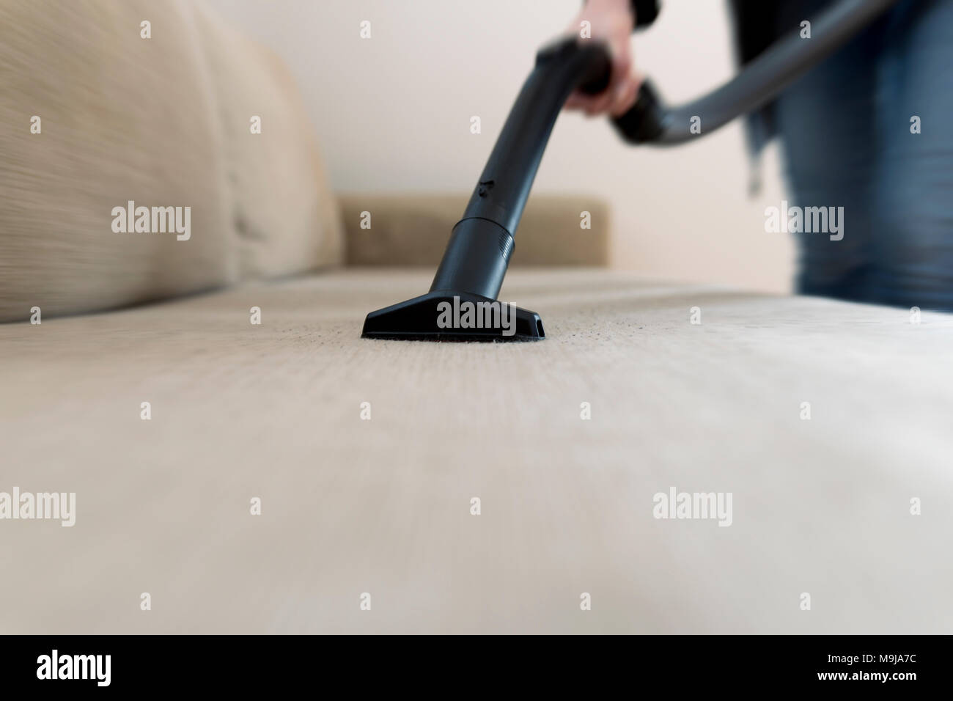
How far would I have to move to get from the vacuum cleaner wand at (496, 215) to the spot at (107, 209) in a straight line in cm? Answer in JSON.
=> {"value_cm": 40.5}
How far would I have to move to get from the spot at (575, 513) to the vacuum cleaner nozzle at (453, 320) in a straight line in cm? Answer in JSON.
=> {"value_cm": 29.5}
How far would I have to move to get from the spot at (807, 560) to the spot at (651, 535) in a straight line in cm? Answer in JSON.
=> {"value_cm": 6.1}
